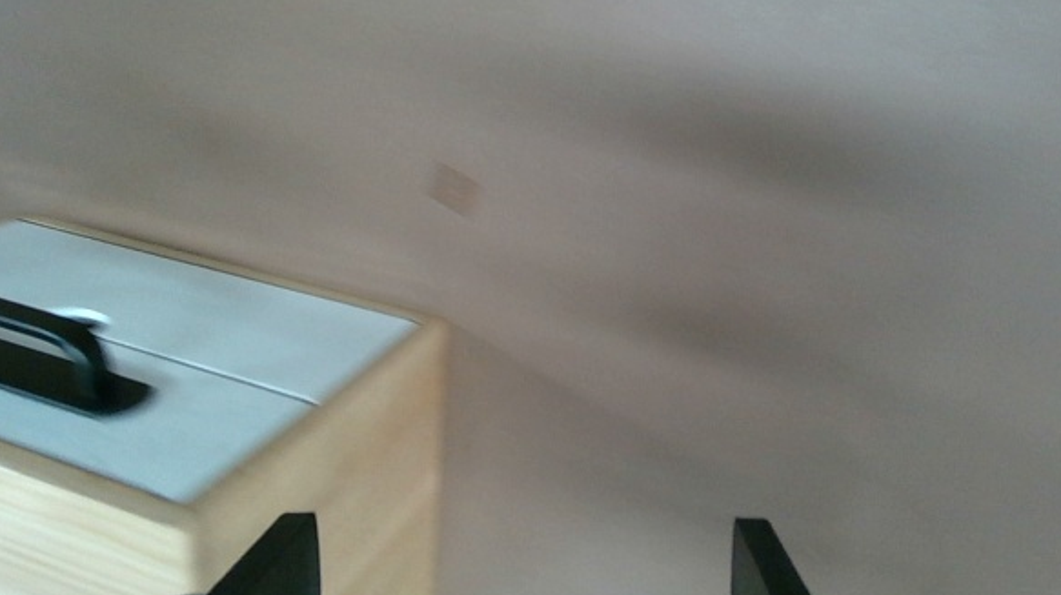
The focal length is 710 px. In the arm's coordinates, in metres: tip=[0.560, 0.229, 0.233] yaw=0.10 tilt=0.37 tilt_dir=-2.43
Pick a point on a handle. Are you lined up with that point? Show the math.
Handle: at (95, 390)
Spot straight below the gripper: (689, 250)
Gap right in the image ≈ -0.242 m
Gap up in the image ≈ -0.039 m
Image right, in the arm's axes = (cos(yaw), sin(yaw)) = (cos(0.10), sin(0.10)) = (0.995, 0.100)
Image up, in the arm's axes = (-sin(yaw), cos(yaw)) = (-0.100, 0.995)
Move = gap right × image right + gap up × image up = -0.242 × (0.995, 0.100) + (-0.039) × (-0.100, 0.995) = (-0.237, -0.063) m
New position = tip + move = (0.560, 0.229) + (-0.237, -0.063) = (0.323, 0.166) m
Length of the move = √((-0.237)² + (-0.063)²) = 0.245 m
Lined up (within 0.02 m)? 0.245 ≥ 0.02, so no
